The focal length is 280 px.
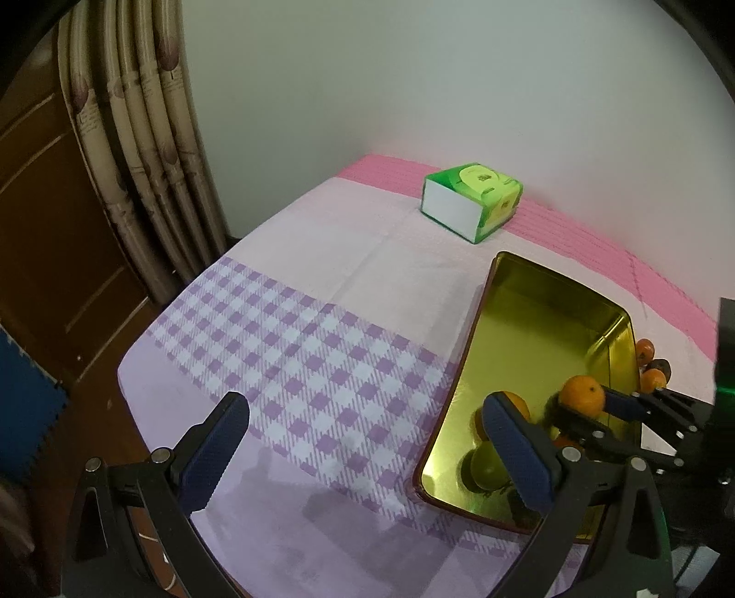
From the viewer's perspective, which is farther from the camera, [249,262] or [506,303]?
[249,262]

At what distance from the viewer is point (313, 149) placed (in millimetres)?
597

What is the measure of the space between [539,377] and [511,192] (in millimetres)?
254

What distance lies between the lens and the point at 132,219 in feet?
2.112

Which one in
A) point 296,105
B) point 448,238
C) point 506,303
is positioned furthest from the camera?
point 296,105

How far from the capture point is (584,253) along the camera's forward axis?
0.345 m

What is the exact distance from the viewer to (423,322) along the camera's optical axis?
259 mm

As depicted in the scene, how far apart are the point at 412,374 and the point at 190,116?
1035 mm

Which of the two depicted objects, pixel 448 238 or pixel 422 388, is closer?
pixel 422 388

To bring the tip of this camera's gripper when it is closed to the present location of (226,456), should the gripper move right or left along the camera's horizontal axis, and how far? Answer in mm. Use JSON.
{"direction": "left", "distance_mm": 48}

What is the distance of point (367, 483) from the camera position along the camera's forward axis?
0.566ft

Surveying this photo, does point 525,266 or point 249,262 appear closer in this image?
point 525,266

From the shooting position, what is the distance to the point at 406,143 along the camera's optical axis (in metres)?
0.489

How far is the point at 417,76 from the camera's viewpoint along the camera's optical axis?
0.370 metres

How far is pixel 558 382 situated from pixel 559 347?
0.135 feet

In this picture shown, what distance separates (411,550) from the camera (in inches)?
5.53

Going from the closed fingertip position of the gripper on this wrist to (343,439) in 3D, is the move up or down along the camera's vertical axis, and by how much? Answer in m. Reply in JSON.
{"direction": "down", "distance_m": 0.057}

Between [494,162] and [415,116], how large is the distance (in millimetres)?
169

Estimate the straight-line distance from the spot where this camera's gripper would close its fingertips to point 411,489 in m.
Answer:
0.101

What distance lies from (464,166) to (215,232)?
972 millimetres

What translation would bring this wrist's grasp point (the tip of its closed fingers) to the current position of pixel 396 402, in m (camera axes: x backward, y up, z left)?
(-0.081, -0.034, -0.024)

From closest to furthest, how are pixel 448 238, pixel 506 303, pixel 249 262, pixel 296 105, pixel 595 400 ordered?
pixel 595 400 < pixel 506 303 < pixel 249 262 < pixel 448 238 < pixel 296 105

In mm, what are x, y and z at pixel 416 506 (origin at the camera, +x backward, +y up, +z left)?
(-161, -133, -35)

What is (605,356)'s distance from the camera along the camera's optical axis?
0.747 feet

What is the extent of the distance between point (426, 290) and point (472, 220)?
121 mm

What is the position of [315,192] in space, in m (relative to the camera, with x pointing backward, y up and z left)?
(-0.420, 0.192, 0.080)

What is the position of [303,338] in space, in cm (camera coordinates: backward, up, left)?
(-24.7, -2.3, 5.5)
